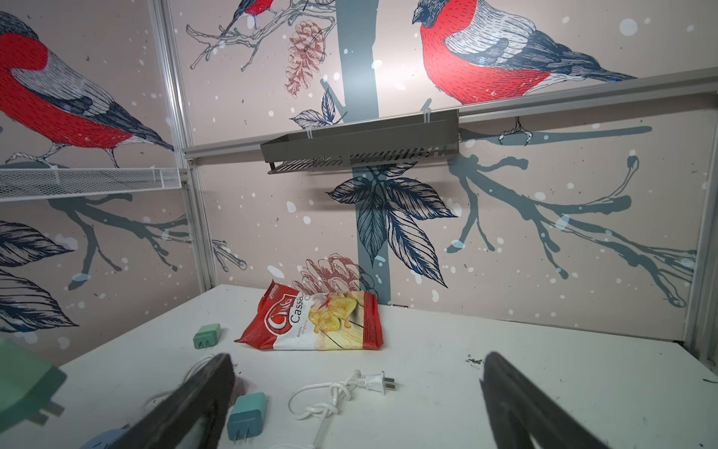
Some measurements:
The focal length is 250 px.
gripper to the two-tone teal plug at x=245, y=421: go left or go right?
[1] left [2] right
1
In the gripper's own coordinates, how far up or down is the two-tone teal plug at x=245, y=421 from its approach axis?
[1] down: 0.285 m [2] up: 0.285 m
1
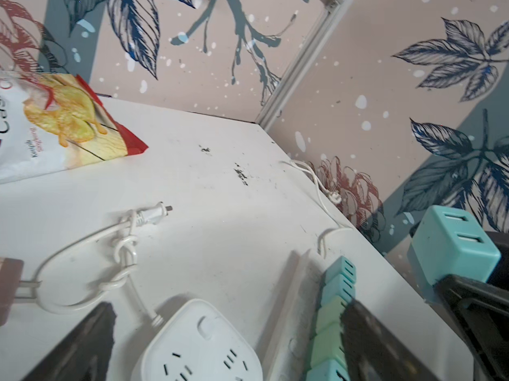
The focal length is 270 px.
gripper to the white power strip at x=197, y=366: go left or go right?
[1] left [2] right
1
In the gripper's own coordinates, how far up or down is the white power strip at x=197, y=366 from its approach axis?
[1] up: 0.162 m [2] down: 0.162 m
2
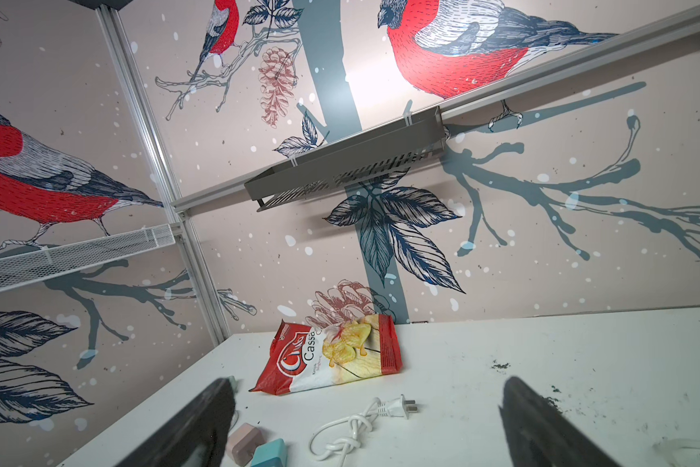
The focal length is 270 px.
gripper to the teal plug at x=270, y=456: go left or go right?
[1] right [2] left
2
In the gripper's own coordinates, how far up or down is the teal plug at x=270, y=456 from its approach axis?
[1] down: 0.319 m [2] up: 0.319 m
1
